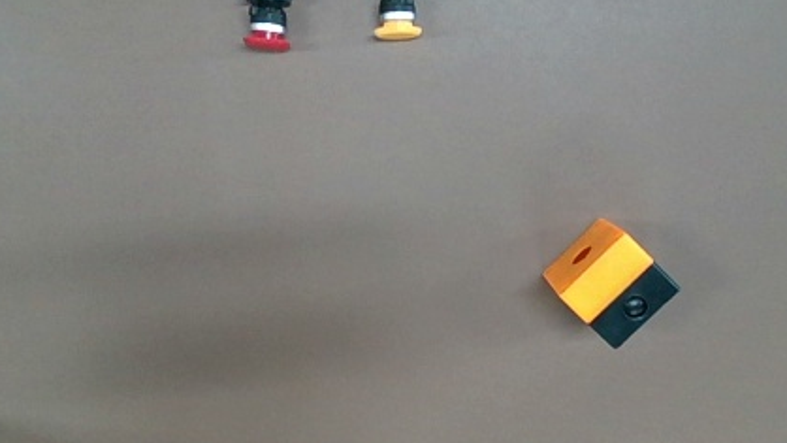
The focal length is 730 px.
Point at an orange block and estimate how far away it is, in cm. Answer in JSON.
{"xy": [605, 261], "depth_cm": 56.8}
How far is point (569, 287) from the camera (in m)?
0.573
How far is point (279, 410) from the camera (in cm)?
67.4
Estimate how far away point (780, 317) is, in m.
0.648
